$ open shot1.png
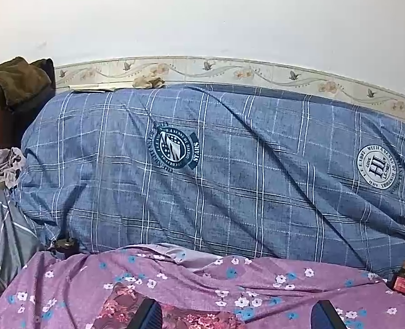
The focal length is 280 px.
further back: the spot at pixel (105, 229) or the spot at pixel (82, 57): The spot at pixel (82, 57).
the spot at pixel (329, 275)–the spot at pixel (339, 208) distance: 17.0 centimetres.
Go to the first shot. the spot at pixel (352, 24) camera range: 86.2 centimetres.
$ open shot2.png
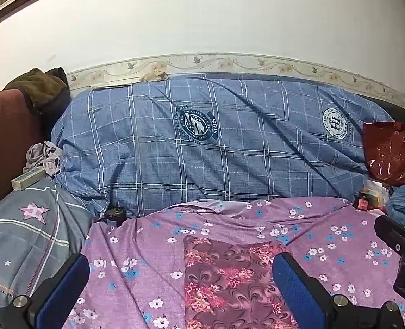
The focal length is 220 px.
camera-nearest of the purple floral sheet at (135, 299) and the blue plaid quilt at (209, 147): The purple floral sheet.
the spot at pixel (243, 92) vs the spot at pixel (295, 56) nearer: The spot at pixel (243, 92).
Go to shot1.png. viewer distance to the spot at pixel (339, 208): 62.2 centimetres.
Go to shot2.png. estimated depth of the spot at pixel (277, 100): 72.1 centimetres.
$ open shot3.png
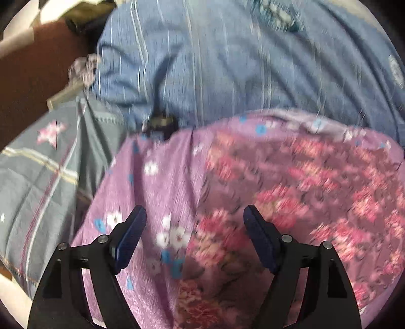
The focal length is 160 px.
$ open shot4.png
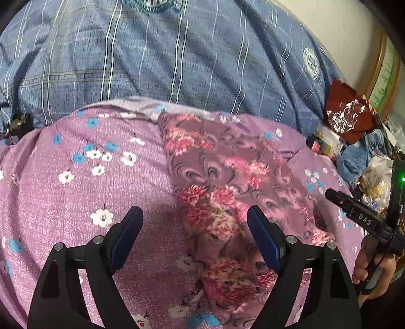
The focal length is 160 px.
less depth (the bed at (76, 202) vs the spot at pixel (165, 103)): The bed at (76, 202).
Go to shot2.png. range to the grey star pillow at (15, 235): 35.4 centimetres.
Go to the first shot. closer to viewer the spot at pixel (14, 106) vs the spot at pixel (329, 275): The spot at pixel (329, 275).
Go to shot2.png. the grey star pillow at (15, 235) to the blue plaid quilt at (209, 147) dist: 61.0 centimetres.
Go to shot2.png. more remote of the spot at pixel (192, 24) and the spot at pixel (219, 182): The spot at pixel (192, 24).
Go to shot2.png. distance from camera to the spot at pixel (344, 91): 77.0 centimetres.
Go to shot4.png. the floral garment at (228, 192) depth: 15.3 centimetres.
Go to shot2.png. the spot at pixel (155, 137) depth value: 67.8 centimetres.
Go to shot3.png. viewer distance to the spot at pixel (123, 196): 17.9 centimetres.
